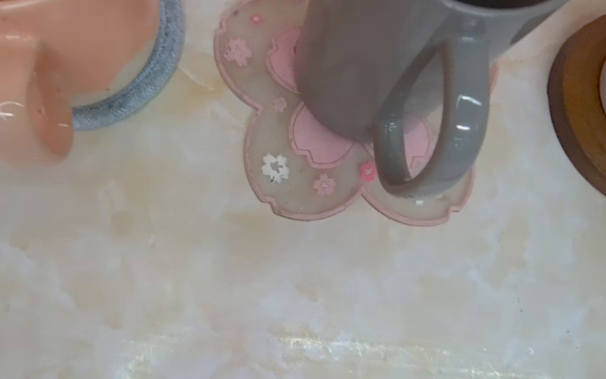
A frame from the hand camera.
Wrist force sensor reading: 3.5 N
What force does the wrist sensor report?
The wrist sensor reports a force of 3.5 N.
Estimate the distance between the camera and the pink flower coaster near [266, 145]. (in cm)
23.9 cm
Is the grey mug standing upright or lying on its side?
The grey mug is standing upright.
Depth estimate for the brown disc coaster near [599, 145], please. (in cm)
26.3 cm
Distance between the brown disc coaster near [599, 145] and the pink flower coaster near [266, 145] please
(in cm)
17.3 cm
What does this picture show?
A grey mug on a pink flower-shaped coaster sits on a pale marbled surface, with a peach cup on a blue-grey coaster to the left and part of a brown round coaster at the right edge.
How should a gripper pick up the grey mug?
Grasp the handle and keep it level
